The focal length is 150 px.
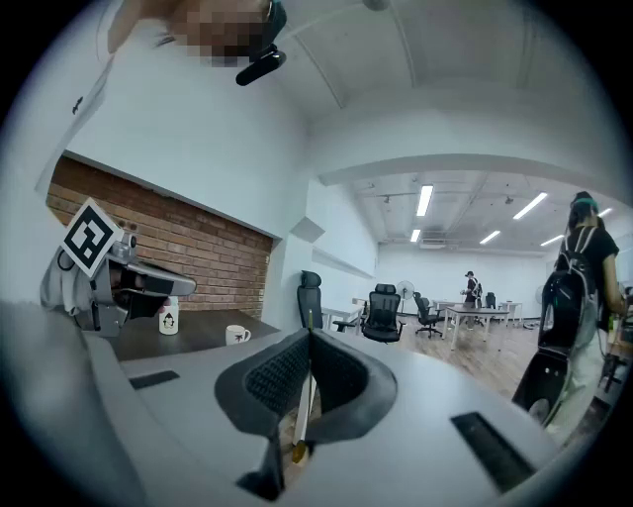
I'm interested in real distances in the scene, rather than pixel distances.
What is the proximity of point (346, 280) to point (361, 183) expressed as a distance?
2.050 m

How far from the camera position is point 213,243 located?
0.920 metres

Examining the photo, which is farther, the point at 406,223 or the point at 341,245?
the point at 406,223

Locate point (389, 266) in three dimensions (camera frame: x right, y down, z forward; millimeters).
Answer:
(2581, 435, 4876)

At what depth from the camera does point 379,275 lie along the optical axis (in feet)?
16.293

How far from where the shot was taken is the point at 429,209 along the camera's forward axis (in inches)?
121.38

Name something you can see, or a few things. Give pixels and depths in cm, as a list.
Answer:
- white cup [236,335]: 49.1 cm

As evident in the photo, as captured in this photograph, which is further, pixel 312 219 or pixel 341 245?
pixel 341 245

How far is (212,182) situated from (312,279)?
1098mm

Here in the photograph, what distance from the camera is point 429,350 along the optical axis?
6.587 feet

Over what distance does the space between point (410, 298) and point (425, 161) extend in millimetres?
5017

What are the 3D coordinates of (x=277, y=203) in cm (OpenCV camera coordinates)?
(-33.0, -44.8, 126.0)

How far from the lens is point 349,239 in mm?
2806

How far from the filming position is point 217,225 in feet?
3.078

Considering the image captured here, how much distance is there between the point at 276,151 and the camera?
3.917ft

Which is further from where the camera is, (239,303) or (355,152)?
(355,152)

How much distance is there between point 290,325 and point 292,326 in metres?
0.037

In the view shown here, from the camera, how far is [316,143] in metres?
1.530
